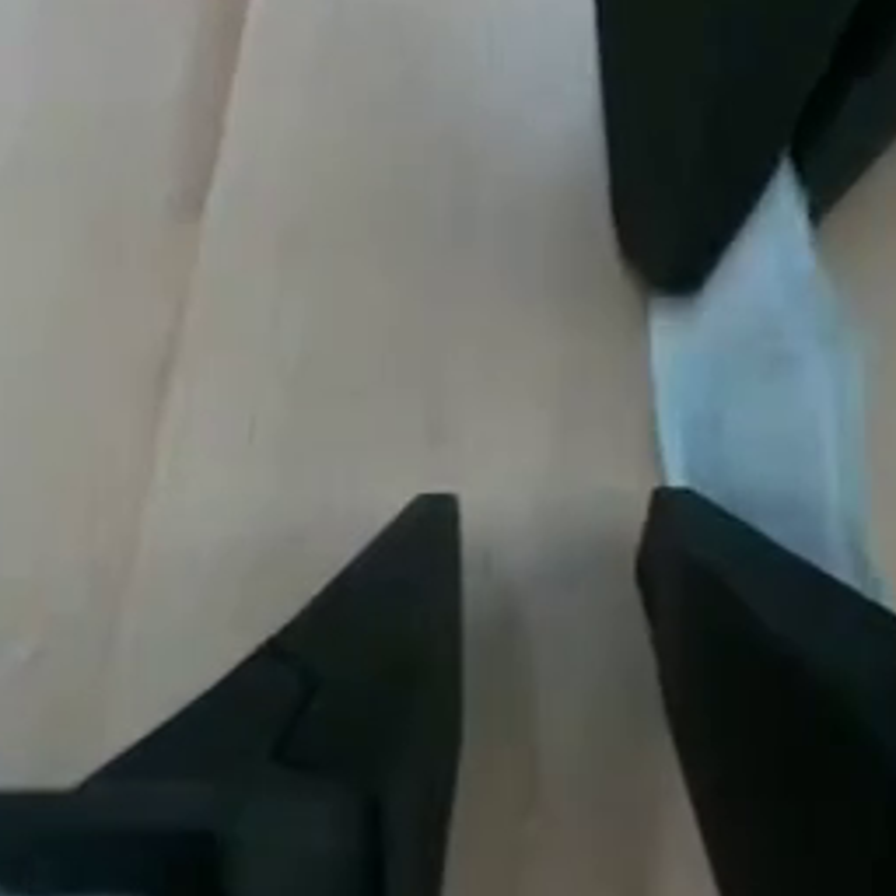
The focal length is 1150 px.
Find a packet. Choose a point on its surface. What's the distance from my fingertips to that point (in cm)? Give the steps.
Where the fingertips would meet: at (586, 559), depth ≈ 10.9 cm
Packet: at (764, 404), depth ≈ 10.7 cm
Ahead = object depth − fingertip depth = 10.7 − 10.9 = -0.2 cm
Right of the fingertips ≈ 1.6 cm
Down from the fingertips ≈ -1.5 cm
Straight-line distance = √(ahead² + right² + down²) = √((-0.2)² + 1.6² + (-1.5)²) = 2.2 cm
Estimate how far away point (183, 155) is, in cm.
12.6
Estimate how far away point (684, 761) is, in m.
0.097
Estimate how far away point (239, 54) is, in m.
0.130
